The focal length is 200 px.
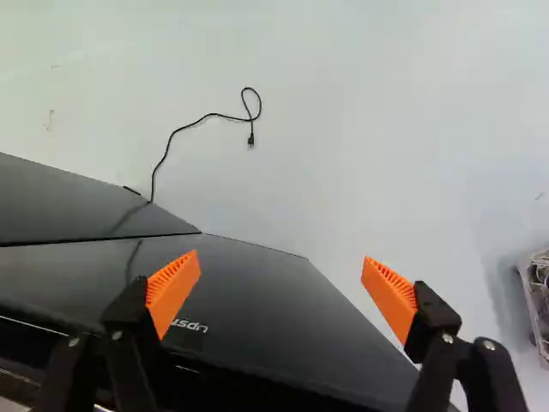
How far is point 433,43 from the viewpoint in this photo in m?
1.021

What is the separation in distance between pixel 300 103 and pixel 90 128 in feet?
3.299

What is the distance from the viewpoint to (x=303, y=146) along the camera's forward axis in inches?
38.33

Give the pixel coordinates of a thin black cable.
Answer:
(212, 114)

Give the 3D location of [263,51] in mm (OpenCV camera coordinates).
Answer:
(-93, -811, 996)

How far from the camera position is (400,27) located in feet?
3.357

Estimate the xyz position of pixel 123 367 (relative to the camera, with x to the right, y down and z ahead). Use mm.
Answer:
(-70, 66, 88)

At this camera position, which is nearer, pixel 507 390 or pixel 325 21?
pixel 507 390

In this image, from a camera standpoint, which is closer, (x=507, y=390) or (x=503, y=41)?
(x=507, y=390)

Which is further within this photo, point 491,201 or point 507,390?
point 491,201

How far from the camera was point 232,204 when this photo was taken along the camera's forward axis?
0.947m

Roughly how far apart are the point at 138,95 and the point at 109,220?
824mm

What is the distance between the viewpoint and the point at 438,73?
1.010 m

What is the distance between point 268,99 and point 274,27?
0.384 m

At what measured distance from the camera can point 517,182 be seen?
984 mm

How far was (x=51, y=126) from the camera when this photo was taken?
943mm

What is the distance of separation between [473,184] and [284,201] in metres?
0.924

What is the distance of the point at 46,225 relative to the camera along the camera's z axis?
0.997 feet
